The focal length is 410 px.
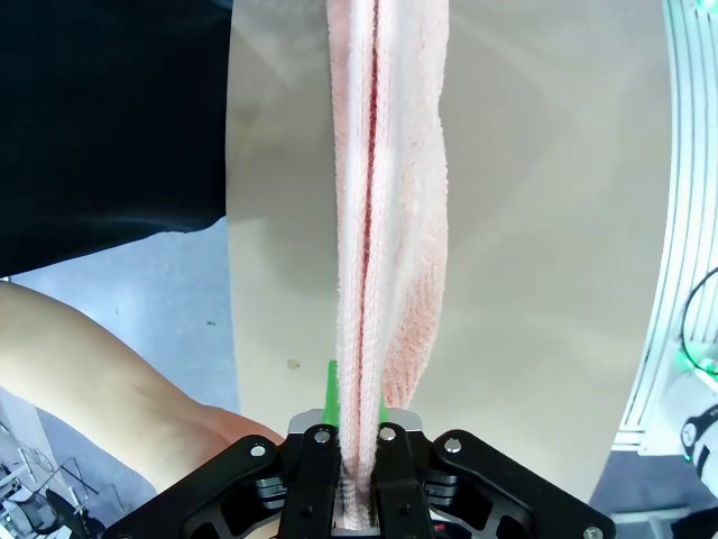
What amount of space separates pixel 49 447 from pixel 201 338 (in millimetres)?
2237

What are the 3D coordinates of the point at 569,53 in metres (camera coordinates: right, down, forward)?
(0.255, -0.269, 0.393)

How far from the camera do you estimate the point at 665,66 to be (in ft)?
1.166

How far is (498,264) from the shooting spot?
479mm

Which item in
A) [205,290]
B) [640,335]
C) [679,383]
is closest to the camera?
[640,335]

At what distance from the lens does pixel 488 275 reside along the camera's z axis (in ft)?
1.593

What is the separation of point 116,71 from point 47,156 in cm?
11.9

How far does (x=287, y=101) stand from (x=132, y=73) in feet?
0.681

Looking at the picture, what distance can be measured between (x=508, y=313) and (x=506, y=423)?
0.545 feet

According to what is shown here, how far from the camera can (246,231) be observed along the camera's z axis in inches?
22.07

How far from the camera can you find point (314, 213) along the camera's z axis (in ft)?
1.727

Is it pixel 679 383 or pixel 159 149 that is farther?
pixel 679 383

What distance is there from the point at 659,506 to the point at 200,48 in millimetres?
2600

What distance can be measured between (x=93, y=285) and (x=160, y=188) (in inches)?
75.10

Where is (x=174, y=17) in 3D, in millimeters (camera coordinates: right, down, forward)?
(-230, -325, 402)

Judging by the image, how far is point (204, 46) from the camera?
1.519ft

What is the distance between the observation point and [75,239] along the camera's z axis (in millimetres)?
378

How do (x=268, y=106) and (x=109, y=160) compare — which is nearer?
(x=109, y=160)

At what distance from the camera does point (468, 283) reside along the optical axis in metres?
0.495

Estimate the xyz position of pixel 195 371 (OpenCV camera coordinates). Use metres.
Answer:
(-0.782, 0.457, 1.827)

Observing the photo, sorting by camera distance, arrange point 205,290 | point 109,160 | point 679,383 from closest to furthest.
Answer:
point 109,160 < point 679,383 < point 205,290

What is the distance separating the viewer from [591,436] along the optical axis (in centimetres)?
49.4

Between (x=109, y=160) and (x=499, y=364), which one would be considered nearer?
(x=109, y=160)
